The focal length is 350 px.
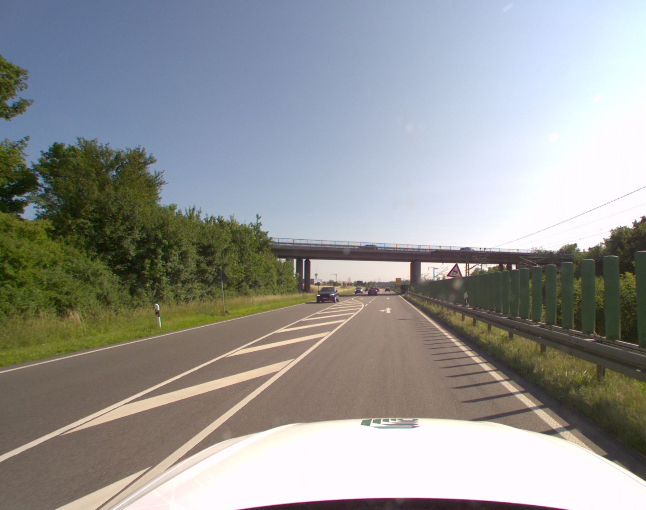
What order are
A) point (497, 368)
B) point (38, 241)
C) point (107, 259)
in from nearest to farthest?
point (497, 368), point (38, 241), point (107, 259)

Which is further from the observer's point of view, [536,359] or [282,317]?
[282,317]

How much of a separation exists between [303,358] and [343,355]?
881mm

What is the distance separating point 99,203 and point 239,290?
55.0 ft

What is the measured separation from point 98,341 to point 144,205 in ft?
36.9

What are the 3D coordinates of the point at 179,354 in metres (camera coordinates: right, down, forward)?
(-3.24, 2.32, 8.76)

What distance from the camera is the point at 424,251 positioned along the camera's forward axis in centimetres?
6451

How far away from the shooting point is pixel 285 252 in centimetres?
5999

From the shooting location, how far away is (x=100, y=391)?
5752mm

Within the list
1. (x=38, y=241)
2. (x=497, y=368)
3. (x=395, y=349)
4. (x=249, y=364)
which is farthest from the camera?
(x=38, y=241)

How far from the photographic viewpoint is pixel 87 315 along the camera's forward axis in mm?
15828

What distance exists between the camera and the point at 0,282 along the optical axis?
1353 centimetres

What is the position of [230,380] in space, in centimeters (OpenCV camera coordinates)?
(-146, 205, 597)

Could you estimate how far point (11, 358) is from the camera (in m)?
9.08

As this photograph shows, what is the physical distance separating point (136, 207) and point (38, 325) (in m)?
8.27

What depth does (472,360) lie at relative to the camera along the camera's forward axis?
654 cm

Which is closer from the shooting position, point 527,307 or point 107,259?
point 527,307

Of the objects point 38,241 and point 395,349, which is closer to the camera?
point 395,349

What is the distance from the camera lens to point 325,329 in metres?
12.6

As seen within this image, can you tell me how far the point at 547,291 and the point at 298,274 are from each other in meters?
48.7

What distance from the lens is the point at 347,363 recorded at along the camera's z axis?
267 inches

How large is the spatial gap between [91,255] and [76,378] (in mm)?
14005

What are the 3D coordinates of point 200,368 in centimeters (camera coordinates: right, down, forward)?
(-225, 216, 706)
